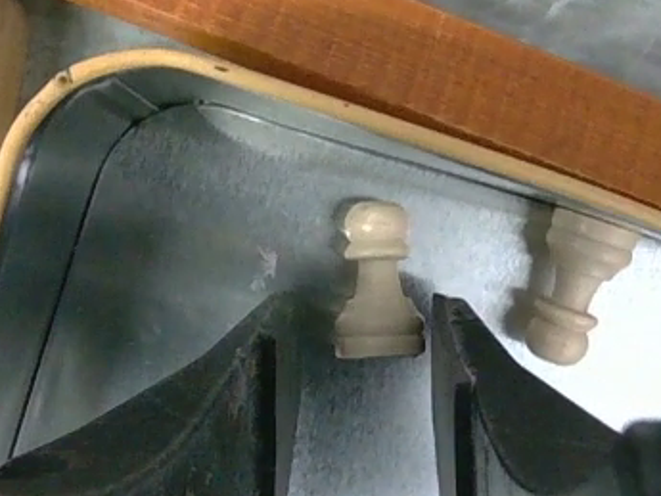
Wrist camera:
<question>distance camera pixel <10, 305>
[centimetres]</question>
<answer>12.7 cm.</answer>
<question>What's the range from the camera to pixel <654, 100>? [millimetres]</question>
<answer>141 mm.</answer>
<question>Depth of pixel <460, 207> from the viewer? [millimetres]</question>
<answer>159 mm.</answer>
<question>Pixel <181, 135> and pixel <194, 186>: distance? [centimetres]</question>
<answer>1.0 cm.</answer>
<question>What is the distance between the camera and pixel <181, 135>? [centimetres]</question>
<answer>15.5 cm.</answer>
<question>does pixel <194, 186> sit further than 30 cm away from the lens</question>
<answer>No.</answer>
